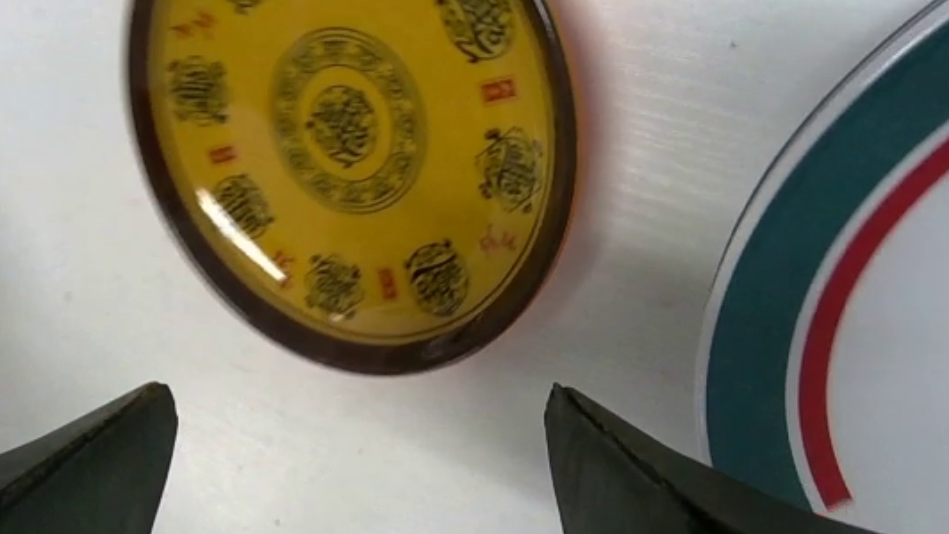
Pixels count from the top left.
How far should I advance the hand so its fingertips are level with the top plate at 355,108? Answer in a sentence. The remaining forward travel before the fingers are even with the top plate at 355,108 is 97 mm.
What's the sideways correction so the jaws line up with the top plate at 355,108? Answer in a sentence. The lateral move that lines the hand up with the top plate at 355,108 is 4 mm to the left.
